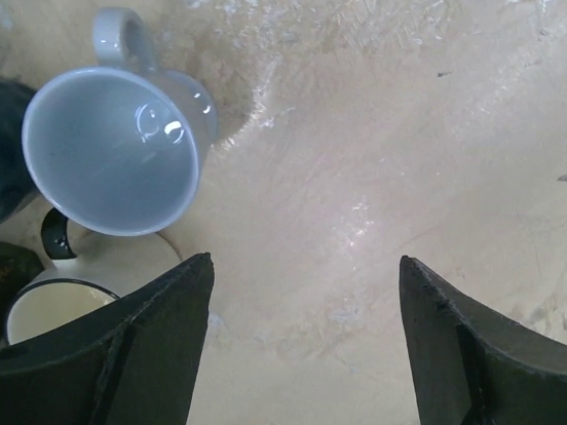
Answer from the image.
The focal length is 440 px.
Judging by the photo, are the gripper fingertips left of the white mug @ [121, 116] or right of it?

right

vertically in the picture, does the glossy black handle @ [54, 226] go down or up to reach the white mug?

up

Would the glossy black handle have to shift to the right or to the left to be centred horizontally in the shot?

right

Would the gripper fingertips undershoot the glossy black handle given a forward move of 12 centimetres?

no

